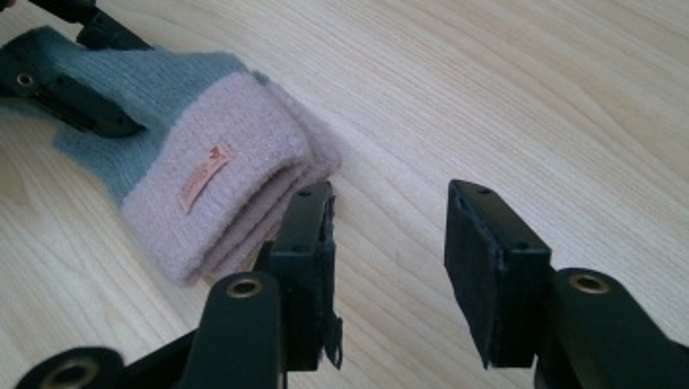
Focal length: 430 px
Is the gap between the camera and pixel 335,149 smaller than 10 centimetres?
no
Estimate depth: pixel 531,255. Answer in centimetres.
Pixel 531,255 sits about 7.0 centimetres away.
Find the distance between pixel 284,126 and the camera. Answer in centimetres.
Maybe 17.8 centimetres.
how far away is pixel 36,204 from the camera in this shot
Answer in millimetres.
About 214 millimetres.
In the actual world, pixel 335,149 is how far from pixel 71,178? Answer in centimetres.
roughly 13.5 centimetres
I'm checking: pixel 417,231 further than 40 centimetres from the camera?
no
